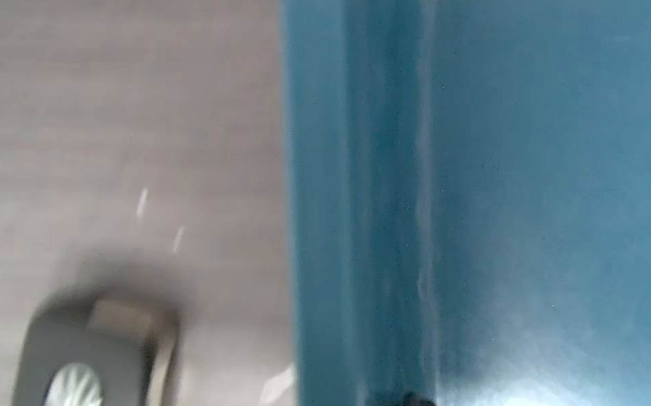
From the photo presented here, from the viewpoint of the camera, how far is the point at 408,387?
0.096 m

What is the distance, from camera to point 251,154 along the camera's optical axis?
114mm

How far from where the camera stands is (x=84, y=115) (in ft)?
0.393

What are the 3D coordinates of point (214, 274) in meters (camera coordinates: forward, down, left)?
(0.120, 0.017, 0.027)

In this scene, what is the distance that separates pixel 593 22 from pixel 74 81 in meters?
0.123

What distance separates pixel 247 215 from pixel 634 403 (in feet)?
0.320

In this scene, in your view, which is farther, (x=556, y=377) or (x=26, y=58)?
(x=26, y=58)

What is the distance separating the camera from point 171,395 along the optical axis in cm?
12.6

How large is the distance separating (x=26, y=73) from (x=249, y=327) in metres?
0.082

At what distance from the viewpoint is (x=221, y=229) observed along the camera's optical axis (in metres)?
0.118

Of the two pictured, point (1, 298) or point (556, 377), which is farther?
point (1, 298)

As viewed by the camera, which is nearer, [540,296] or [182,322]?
[540,296]

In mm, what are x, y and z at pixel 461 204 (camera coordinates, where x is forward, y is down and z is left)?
(97, 0, -30)

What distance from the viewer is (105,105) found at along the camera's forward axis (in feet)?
0.389

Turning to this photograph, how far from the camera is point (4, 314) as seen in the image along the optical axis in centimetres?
13.0

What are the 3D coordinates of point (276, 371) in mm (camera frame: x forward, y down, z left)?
(121, 40, 12)

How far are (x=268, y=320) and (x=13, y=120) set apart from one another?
0.080m

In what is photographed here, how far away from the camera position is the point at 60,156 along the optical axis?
12.2 centimetres

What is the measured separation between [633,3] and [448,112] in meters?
0.044

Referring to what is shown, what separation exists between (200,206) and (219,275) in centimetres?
1.7

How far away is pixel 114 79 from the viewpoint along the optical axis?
11.7 cm
